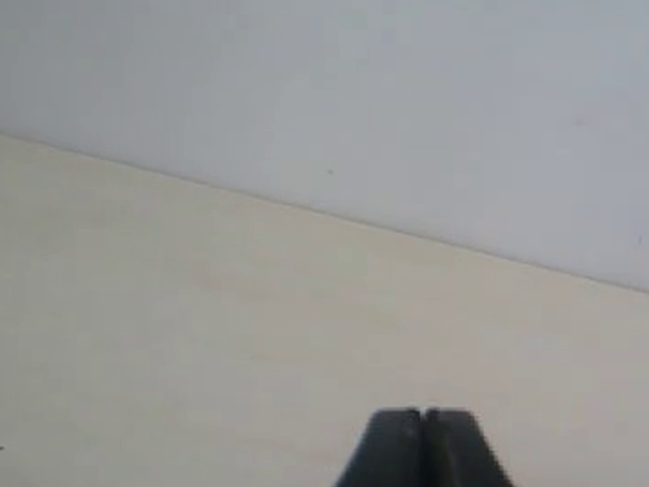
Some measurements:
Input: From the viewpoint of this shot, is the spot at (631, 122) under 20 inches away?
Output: No
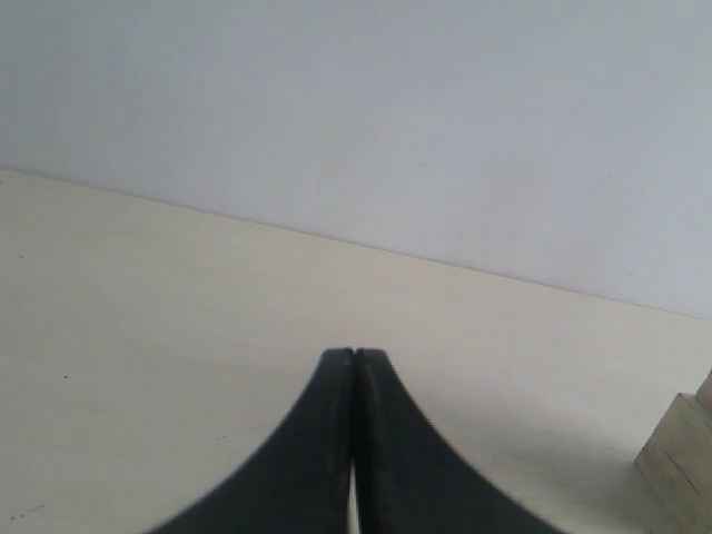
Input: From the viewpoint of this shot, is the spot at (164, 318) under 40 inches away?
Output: Yes
